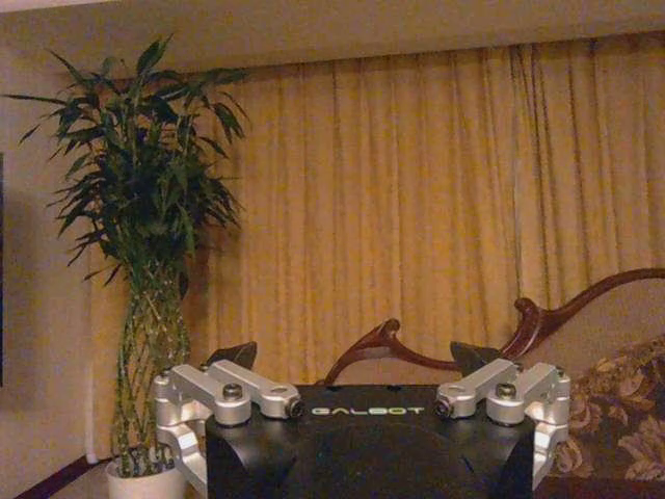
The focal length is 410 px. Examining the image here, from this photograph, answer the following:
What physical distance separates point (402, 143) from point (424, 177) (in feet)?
0.750

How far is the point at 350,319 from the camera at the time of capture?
2.323 meters

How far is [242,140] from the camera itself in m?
2.382

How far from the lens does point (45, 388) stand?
214.9 centimetres

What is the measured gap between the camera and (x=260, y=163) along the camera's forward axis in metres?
2.415

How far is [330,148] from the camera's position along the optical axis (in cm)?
237.0

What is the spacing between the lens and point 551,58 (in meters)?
2.275

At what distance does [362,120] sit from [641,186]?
156.0cm

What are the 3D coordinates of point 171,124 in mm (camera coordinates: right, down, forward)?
(-793, -637, 1991)

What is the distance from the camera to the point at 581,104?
2.241m

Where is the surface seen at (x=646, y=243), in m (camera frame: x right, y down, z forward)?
(1.673, -0.057, 2.171)

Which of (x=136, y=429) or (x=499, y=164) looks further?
(x=499, y=164)

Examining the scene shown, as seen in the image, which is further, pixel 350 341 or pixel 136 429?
pixel 350 341

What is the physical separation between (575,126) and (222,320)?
89.19 inches

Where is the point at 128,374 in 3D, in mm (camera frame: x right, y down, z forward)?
(-876, 512, 1730)

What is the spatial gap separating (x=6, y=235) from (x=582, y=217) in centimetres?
294.6

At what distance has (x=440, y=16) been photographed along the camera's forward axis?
1929 mm

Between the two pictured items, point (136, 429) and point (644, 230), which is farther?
point (644, 230)

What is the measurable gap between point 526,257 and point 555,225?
0.779 feet

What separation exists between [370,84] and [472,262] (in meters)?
1.173

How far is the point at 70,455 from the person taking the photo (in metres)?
2.296
